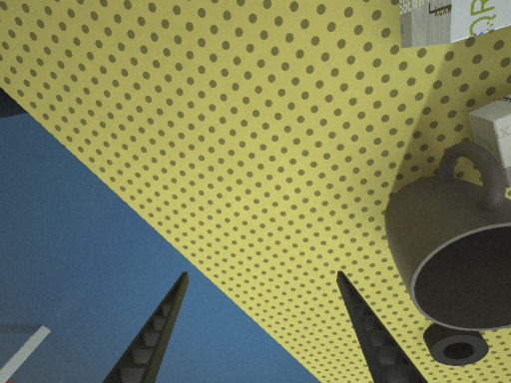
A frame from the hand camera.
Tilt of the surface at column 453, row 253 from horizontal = 79°
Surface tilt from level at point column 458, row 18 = 2°
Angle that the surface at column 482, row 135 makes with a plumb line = 0°
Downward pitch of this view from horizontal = 62°
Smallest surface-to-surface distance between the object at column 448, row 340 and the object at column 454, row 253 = 11 cm
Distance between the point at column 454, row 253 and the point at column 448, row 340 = 13 cm
